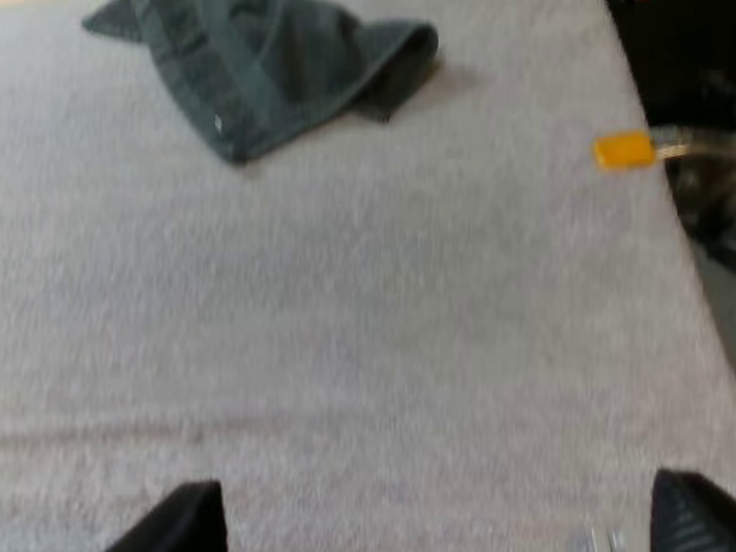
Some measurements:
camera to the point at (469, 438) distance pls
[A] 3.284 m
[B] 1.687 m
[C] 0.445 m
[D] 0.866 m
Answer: C
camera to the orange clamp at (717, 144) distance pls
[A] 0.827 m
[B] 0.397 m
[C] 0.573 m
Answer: C
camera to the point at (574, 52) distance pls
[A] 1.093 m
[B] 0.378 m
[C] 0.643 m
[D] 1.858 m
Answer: C
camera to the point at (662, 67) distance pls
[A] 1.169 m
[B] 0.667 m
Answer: A
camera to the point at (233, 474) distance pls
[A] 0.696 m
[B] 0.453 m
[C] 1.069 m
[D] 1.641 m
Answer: B
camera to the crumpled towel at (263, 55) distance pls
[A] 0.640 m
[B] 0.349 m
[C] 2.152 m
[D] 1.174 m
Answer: A
